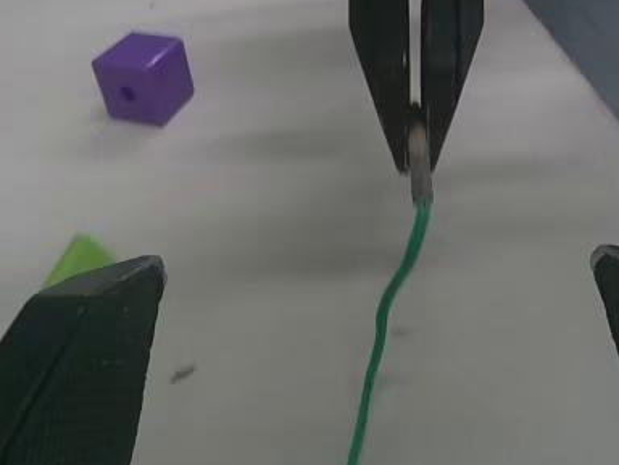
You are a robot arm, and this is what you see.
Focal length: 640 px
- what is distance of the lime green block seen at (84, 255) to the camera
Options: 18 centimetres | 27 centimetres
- 18 centimetres
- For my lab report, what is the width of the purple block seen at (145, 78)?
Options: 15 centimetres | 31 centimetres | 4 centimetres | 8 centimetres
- 4 centimetres
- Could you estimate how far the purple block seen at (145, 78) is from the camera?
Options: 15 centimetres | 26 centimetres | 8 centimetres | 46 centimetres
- 26 centimetres
